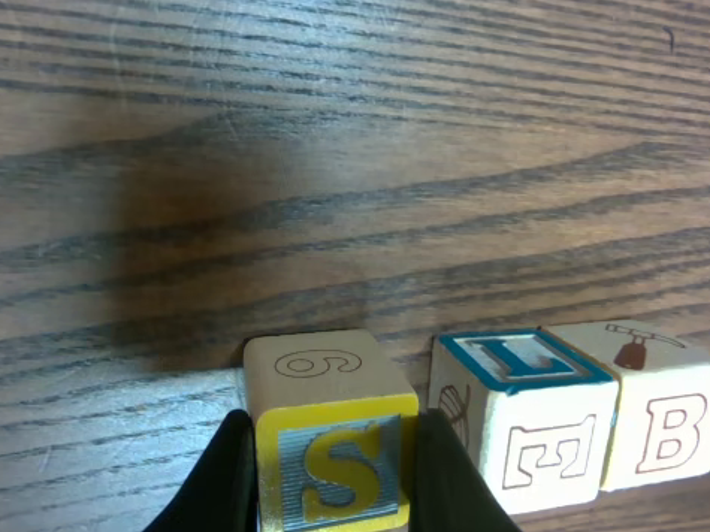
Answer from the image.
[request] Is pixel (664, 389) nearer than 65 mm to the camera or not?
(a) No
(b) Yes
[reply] (a)
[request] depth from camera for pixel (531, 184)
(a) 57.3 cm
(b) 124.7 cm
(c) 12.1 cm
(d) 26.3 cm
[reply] (c)
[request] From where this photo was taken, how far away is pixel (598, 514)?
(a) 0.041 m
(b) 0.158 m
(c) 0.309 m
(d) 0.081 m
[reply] (b)
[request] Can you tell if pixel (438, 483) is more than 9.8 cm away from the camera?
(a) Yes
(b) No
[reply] (b)
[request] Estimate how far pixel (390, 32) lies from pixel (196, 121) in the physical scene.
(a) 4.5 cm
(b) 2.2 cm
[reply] (a)
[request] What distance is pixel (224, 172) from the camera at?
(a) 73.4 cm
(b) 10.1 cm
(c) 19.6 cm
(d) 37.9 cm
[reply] (b)
